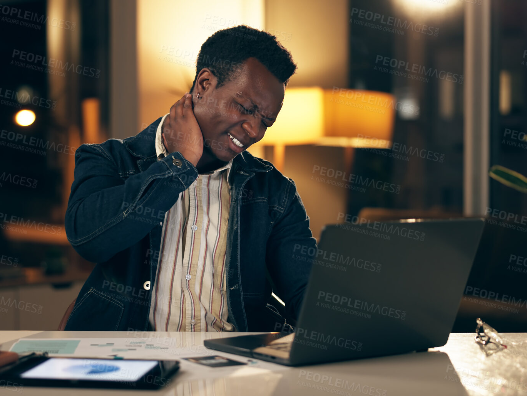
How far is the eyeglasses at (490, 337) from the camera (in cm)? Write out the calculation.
Opposite edges: (476, 319), (500, 350)
Actual size ≈ 7.3 cm
Size in the image = √((500 − 476)² + (350 − 319)²) = 39 px
Focal length ≈ 610 px
Distance from the camera = focal length × actual size ÷ size in the image = 610 × 7.3 ÷ 39 = 114.2 cm
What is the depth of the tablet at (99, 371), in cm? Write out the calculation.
Opposite edges: (6, 372), (171, 376)
Actual size ≈ 22.8 cm
Size in the image = √((171 − 6)² + (376 − 372)²) = 165 px
Distance from the camera = focal length × actual size ÷ size in the image = 610 × 22.8 ÷ 165 = 84.3 cm
